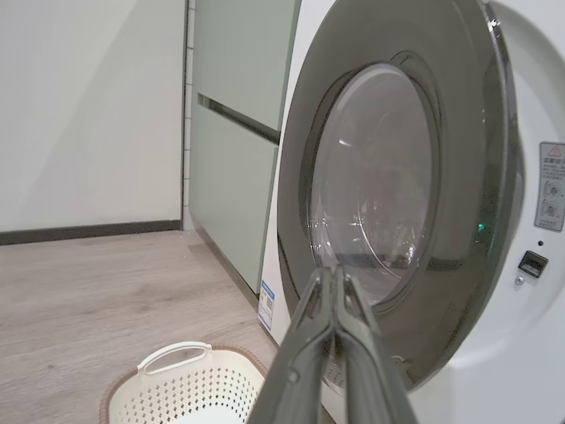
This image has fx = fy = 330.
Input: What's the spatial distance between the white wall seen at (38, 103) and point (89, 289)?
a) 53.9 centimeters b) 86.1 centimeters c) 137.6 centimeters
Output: a) 53.9 centimeters
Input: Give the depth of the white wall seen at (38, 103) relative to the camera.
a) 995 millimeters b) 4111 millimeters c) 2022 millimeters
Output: a) 995 millimeters
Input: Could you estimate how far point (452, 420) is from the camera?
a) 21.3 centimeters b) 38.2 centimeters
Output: b) 38.2 centimeters
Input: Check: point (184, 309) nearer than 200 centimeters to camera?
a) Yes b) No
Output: a) Yes
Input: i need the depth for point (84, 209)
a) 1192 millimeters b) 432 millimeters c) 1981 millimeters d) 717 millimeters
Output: a) 1192 millimeters
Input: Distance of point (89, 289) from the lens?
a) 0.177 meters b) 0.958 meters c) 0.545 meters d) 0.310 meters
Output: b) 0.958 meters
